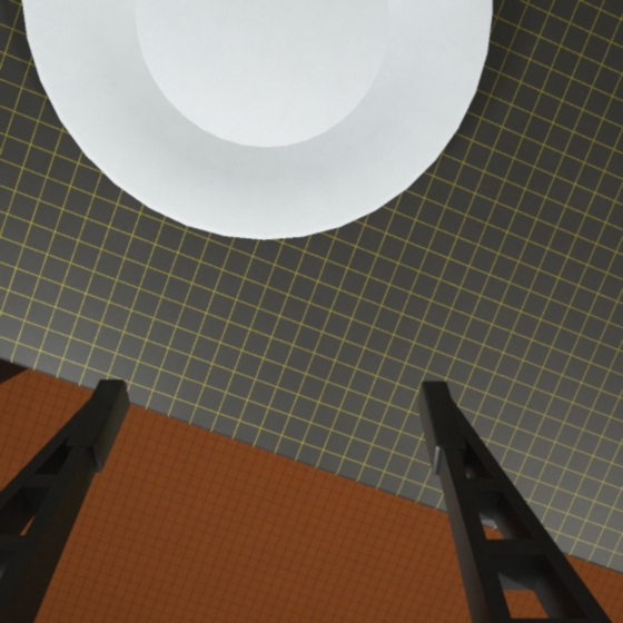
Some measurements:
left/right shift for the plate located at 260,100:
2.1 cm left.
the plate located at 260,100 offset from the gripper tips along pointing direction:
21.9 cm.
the plate located at 260,100 vertical alignment error from the gripper's centerline, hand camera:
2.3 cm up.
jaw tips to the surface at 82,154 forward along the approach axis:
20.4 cm.
